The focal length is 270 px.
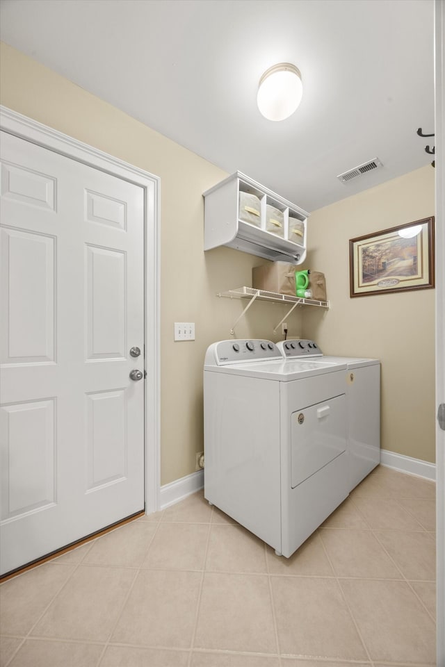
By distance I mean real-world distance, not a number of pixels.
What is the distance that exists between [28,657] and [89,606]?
0.70ft

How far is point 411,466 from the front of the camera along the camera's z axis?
213cm

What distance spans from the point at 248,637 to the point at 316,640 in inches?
9.6

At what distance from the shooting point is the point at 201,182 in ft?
6.59

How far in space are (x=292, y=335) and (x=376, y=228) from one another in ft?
4.01

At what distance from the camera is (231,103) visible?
154 centimetres

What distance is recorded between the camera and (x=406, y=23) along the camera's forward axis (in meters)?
1.15

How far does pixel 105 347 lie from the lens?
1.52 meters

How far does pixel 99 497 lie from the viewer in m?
1.49

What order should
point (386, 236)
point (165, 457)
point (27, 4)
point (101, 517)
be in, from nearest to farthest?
point (27, 4) < point (101, 517) < point (165, 457) < point (386, 236)

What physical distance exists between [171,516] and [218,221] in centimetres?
195

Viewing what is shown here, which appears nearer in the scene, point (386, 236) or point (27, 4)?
point (27, 4)

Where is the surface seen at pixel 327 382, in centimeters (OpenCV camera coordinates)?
(61, 28, 155)

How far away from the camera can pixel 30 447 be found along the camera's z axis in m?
1.28

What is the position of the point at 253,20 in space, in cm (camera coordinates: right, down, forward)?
(13, -133, 114)

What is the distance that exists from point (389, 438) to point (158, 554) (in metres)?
1.97

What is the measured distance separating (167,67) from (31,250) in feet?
3.71

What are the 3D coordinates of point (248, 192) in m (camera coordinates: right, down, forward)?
(0.19, -1.04, 1.97)

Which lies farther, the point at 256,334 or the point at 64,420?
the point at 256,334

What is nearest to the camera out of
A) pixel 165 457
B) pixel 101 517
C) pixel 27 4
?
pixel 27 4

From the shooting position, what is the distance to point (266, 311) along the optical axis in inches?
98.9

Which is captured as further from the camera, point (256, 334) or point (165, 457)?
point (256, 334)

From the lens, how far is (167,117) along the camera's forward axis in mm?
1639
